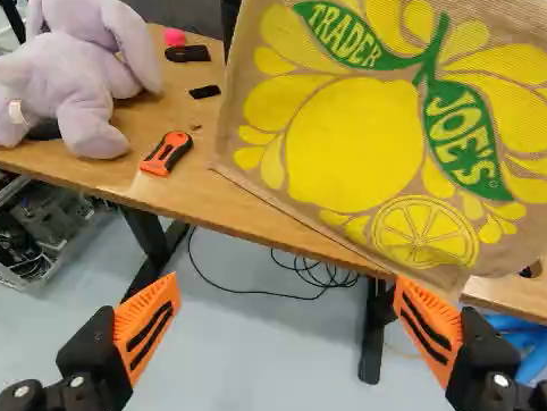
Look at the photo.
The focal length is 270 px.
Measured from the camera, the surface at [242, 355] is 858 millimetres away.
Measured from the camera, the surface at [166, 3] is 850 millimetres away.
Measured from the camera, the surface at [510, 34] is 238 millimetres away.
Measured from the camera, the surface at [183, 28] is 882 millimetres away.
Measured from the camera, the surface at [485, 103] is 267 millimetres away.
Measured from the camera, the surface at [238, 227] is 393 millimetres away.
